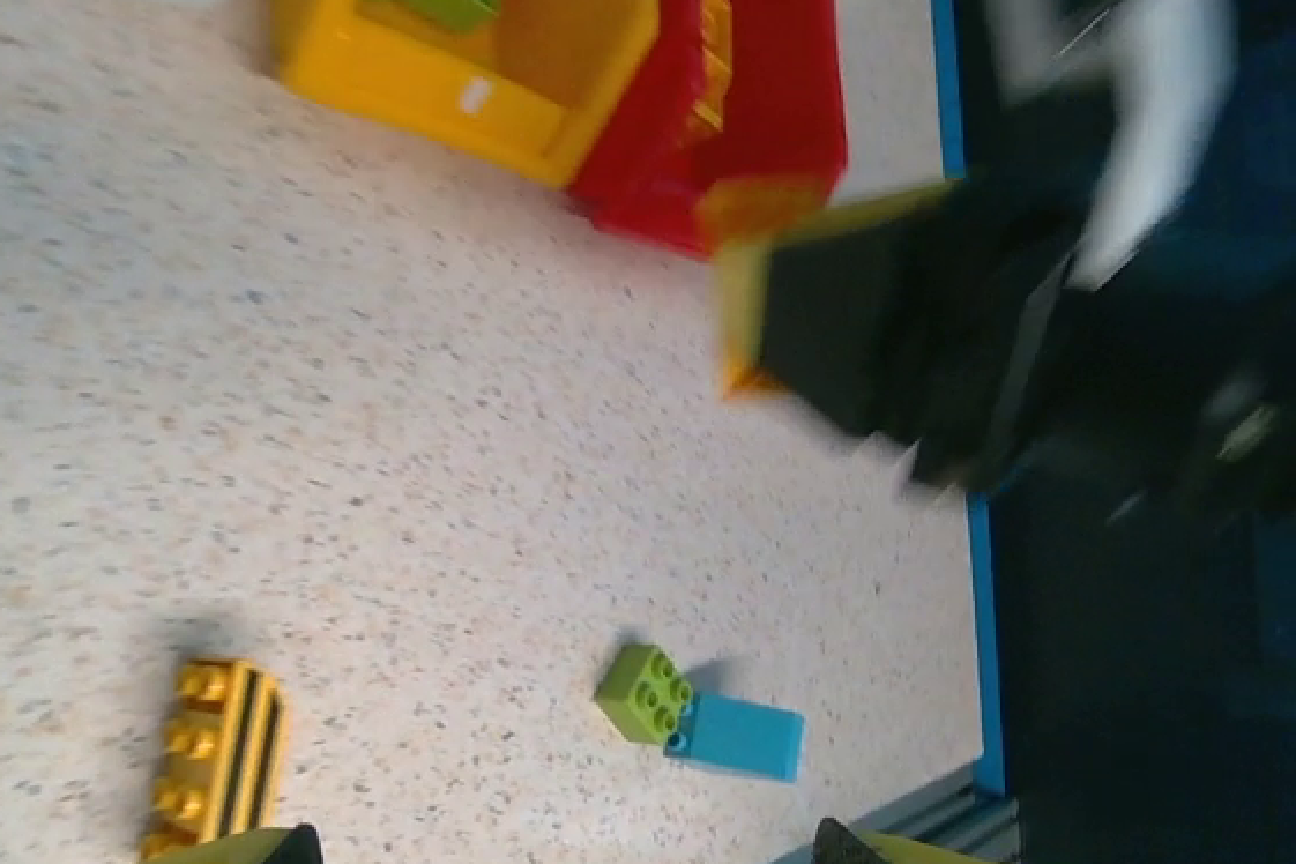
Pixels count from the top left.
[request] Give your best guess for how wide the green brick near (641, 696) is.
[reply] Probably around 1.5 inches.
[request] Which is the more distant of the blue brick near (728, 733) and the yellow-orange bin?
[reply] The blue brick is farther.
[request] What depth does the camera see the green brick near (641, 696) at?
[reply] Its depth is about 14.9 inches.
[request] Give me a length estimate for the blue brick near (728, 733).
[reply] Around 2.2 inches, longest side.
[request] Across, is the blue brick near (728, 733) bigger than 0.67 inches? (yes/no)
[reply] yes
